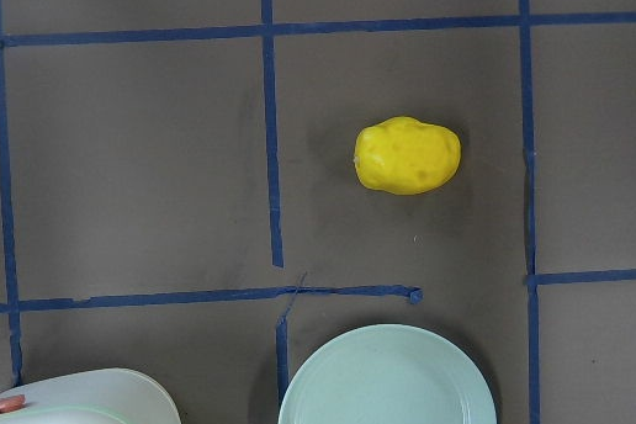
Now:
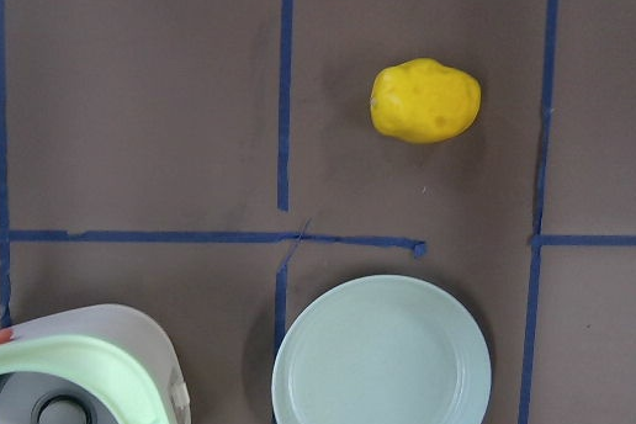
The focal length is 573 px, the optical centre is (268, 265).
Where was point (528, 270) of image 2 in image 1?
[525, 310]
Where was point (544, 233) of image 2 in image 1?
[539, 273]
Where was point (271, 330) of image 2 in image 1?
[275, 383]
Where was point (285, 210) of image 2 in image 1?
[280, 265]
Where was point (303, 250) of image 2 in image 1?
[301, 304]
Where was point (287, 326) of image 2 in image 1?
[290, 378]
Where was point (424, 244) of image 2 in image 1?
[419, 291]
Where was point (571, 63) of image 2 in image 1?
[550, 106]
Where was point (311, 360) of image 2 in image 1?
[315, 411]
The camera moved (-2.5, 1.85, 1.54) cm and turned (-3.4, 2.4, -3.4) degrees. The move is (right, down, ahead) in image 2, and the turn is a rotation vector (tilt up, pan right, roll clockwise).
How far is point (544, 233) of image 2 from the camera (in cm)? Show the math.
Same point in image 1: (539, 273)
Lens distortion: small
Corrected for the turn = (539, 273) rotated by (3.4, -2.4, 3.4) degrees = (510, 254)
Disparity in x = 510 - 544 = -34 px
Pixels from centre = 510 - 268 = 242 px
Depth = (focal length × move right - pixels from centre × move ahead) / disparity = (573 × (-2.5) - 242 × 1.54) / (-34) = (-1432.5 - 372.68) / (-34) = -1805.18 / (-34) = 53.1 cm
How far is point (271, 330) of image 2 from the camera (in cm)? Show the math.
Same point in image 1: (275, 383)
Lens distortion: small
Corrected for the turn = (275, 383) rotated by (3.4, -2.4, 3.4) degrees = (245, 348)
Disparity in x = 245 - 271 = -26 px
Pixels from centre = 245 - 268 = -23 px
Depth = (focal length × move right - pixels from centre × move ahead) / disparity = (573 × (-2.5) - (-23) × 1.54) / (-26) = (-1432.5 - (-35.42)) / (-26) = -1397.08 / (-26) = 53.7 cm
